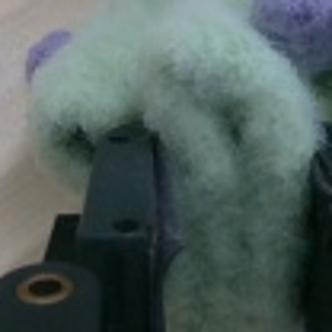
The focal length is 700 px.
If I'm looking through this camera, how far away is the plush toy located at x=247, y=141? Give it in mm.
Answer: 88 millimeters.
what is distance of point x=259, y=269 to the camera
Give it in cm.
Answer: 9.2 centimeters.
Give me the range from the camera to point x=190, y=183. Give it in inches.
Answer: 3.6 inches.
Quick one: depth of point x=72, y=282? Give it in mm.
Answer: 67 millimeters.
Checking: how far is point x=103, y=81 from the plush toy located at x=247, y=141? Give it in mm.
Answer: 22 millimeters.
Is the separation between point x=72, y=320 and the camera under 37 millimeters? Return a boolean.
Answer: False
